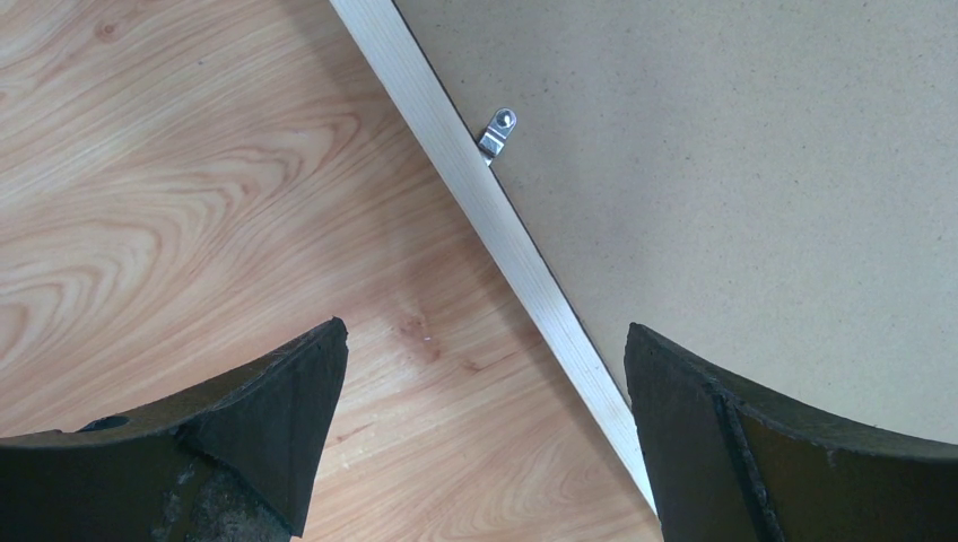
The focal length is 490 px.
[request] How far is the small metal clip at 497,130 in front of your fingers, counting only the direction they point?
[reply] 4 inches
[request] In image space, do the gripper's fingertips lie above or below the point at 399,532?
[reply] above
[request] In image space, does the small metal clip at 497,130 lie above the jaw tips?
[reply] yes
